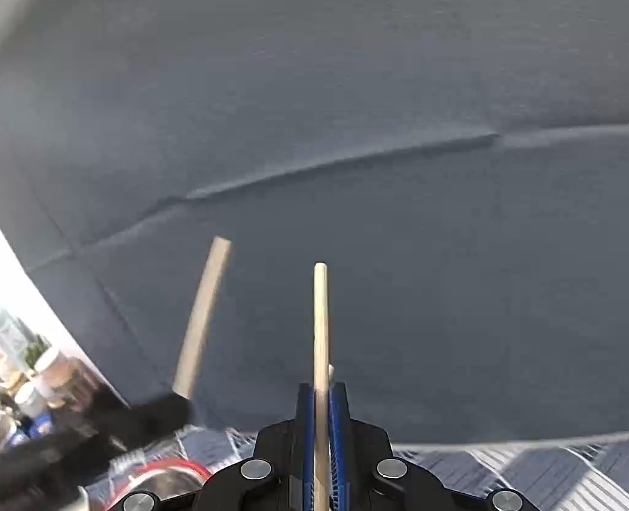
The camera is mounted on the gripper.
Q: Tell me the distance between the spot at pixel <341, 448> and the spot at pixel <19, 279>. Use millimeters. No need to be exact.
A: 604 millimetres.
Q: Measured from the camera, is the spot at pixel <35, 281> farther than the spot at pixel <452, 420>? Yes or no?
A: Yes.
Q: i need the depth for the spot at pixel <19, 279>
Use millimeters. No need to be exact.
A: 460 millimetres.
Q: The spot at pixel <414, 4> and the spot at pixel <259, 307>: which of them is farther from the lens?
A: The spot at pixel <259, 307>.
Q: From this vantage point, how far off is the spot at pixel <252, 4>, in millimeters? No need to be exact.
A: 180 millimetres.
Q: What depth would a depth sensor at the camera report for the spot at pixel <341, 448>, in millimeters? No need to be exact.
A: 84 millimetres.
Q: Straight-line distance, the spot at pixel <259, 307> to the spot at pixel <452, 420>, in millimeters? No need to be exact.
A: 210 millimetres.
